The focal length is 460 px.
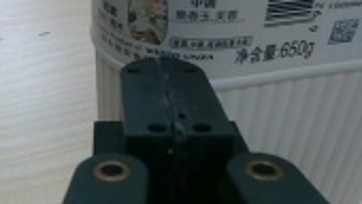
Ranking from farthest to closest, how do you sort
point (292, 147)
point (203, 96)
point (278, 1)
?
point (292, 147) > point (278, 1) > point (203, 96)

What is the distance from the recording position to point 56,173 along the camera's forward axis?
0.767 feet

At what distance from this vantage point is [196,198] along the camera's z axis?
0.278ft

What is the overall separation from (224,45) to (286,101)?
31 millimetres

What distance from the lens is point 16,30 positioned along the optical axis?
1.108ft

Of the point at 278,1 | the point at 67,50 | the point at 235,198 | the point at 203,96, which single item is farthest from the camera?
the point at 67,50

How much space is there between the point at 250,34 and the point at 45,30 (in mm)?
252

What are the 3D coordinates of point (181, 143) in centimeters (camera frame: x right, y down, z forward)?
(0.0, 0.7, 8.0)

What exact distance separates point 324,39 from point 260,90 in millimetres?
27

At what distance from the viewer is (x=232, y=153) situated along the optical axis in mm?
83

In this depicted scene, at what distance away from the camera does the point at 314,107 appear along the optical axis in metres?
0.142

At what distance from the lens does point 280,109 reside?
0.423ft

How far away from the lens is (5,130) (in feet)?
0.834

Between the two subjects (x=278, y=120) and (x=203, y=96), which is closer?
(x=203, y=96)

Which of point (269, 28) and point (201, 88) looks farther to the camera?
point (269, 28)

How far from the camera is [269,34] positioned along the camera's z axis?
0.411ft

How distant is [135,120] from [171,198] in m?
0.015

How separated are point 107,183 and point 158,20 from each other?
0.136ft

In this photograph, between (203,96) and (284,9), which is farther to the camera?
(284,9)

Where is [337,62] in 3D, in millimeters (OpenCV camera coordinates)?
(44, -12, 138)

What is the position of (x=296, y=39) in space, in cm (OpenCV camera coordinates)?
(3.1, -1.7, 12.9)

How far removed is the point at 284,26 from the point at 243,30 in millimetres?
11

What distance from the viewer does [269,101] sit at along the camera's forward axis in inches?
4.89
